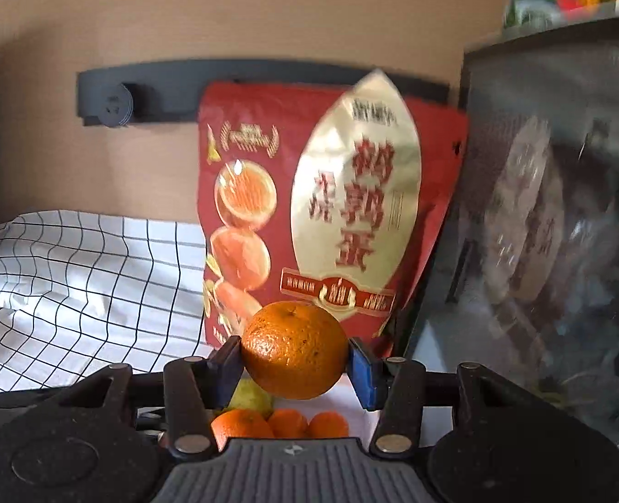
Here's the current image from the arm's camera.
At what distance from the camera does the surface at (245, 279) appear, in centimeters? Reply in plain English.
The z-distance from the camera to the surface at (245, 279) is 37.0 centimeters.

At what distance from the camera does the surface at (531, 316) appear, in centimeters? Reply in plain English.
The z-distance from the camera to the surface at (531, 316) is 20.0 centimeters.

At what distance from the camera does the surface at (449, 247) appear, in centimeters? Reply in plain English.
The z-distance from the camera to the surface at (449, 247) is 36.7 centimeters.

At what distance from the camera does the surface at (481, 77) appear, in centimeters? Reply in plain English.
The z-distance from the camera to the surface at (481, 77) is 26.2 centimeters.

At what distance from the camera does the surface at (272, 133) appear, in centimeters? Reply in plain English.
The z-distance from the camera to the surface at (272, 133) is 32.1 centimeters.

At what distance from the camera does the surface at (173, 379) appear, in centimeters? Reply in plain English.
The z-distance from the camera to the surface at (173, 379) is 8.0 centimeters.

